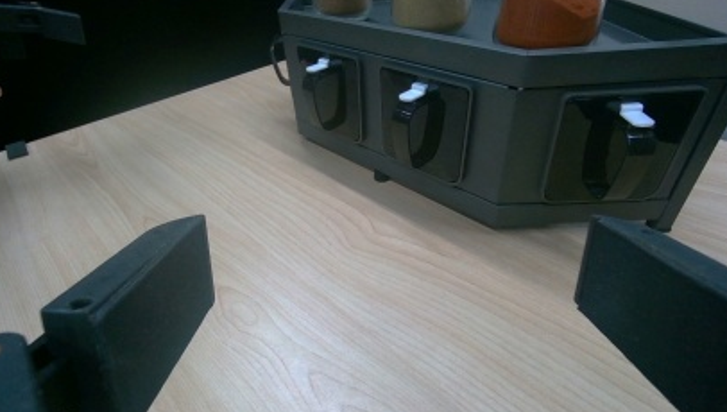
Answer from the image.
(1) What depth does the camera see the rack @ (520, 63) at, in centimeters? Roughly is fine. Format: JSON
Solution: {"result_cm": 24}
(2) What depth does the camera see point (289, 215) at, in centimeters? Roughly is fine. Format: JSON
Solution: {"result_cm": 36}
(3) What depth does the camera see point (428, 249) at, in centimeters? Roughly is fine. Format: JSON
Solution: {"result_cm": 31}
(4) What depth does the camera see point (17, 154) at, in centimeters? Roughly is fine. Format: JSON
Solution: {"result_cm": 48}
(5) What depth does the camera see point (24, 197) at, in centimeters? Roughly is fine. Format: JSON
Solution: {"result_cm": 40}
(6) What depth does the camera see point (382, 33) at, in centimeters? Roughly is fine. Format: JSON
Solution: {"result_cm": 30}
